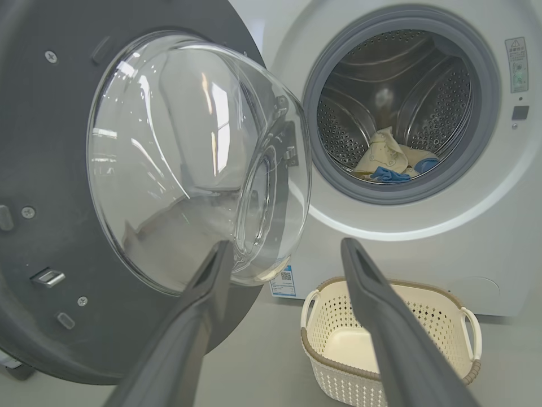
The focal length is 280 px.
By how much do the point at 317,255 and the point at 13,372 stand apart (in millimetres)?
612

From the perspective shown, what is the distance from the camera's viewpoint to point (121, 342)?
21.2 cm

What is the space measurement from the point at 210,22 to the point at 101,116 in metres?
0.172

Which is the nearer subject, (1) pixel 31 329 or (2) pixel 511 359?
(1) pixel 31 329

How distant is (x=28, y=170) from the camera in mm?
159

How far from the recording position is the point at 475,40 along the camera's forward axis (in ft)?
1.246

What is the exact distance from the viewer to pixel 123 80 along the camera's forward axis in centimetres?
19.4

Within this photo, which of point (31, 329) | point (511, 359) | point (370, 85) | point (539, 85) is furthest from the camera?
point (370, 85)

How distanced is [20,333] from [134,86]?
0.574 ft

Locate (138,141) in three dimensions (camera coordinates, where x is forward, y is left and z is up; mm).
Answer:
(201, 94, 44)

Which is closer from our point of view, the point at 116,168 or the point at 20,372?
the point at 116,168

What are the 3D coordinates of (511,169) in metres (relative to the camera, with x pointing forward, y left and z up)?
(0.424, -0.397, 0.057)

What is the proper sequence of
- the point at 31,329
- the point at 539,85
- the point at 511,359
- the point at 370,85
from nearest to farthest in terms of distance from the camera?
the point at 31,329
the point at 539,85
the point at 511,359
the point at 370,85

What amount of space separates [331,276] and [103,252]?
49.6cm

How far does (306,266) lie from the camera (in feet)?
2.029

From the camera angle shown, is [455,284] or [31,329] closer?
[31,329]

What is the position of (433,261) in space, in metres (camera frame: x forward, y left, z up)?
(0.526, -0.327, -0.116)

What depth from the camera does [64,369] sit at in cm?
18.5

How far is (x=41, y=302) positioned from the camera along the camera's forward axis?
16.9 centimetres

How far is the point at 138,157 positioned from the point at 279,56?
1.188ft

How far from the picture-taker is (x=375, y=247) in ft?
1.811

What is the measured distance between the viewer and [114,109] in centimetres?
19.2

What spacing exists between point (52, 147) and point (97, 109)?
1.47 inches
